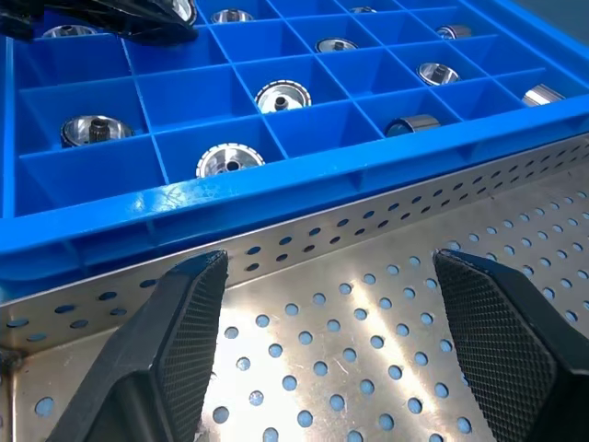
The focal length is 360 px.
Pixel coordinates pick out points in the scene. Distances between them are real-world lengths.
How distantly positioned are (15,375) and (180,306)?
0.139 metres

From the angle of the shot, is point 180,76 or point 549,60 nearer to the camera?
point 180,76

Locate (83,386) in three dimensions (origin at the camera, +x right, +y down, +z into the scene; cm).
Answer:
(-3.3, 2.7, 5.7)

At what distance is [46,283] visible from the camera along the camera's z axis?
0.148 meters

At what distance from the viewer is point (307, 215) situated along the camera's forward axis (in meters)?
0.172

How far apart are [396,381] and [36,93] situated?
0.243m

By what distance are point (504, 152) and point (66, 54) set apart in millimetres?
282

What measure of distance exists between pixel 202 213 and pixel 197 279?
0.257ft

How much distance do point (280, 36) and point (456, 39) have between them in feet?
0.493

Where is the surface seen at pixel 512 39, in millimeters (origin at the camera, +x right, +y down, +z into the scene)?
(190, -155, 309)

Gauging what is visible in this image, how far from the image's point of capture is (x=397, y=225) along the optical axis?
0.226 m

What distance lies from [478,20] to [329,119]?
0.218m

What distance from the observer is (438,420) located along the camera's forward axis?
0.548 ft

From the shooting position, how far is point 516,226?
0.805ft

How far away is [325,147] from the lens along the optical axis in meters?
0.250

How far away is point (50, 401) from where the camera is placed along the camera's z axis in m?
0.152

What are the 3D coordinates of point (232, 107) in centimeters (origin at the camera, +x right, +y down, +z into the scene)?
(-4.0, -7.9, 25.5)

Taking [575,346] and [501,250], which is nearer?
[575,346]

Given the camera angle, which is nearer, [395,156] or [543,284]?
[395,156]

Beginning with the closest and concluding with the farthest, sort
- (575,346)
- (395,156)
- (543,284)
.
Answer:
(575,346) < (395,156) < (543,284)

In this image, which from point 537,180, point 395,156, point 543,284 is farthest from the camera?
point 537,180

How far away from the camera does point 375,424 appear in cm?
16.3

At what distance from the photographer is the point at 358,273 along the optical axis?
0.686 feet
